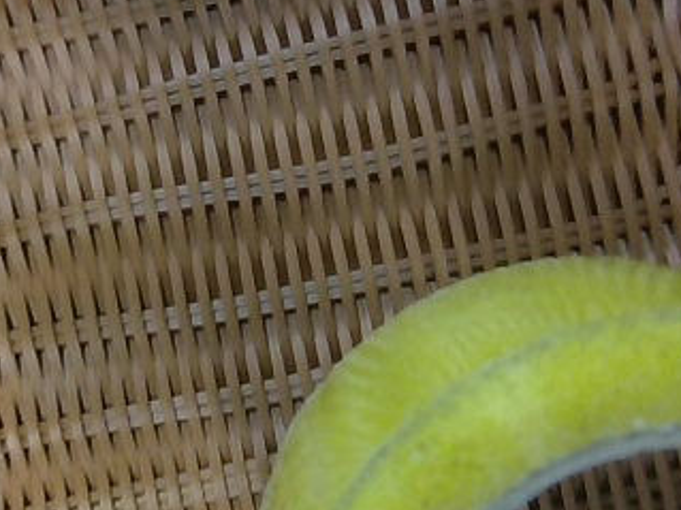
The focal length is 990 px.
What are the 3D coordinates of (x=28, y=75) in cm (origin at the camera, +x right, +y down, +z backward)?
(-7.2, -4.2, -22.5)

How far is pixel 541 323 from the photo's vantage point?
5.21 inches

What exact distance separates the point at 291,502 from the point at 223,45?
0.121 meters

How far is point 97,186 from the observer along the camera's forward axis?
8.90 inches

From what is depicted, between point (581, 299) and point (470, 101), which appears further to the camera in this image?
point (470, 101)

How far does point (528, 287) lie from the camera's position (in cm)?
14.5

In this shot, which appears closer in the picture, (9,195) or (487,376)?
(487,376)

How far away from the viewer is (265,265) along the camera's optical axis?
22.7cm

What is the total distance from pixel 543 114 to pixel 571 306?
101mm

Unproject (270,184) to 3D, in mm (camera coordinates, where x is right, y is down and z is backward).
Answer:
(-16, -16, -226)

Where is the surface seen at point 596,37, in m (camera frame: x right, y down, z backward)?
(0.056, -0.048, -0.227)

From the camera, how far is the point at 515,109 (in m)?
0.227

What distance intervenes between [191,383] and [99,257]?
0.037m

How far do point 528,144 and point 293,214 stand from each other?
0.054 metres

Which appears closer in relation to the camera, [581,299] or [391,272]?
[581,299]

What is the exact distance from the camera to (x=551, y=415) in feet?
0.410

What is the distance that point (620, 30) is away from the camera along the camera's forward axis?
0.747 ft

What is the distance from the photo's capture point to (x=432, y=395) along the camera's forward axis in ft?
0.420

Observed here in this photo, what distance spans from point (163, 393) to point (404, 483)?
115mm

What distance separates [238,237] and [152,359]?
35mm

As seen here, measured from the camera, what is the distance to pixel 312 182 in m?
0.226
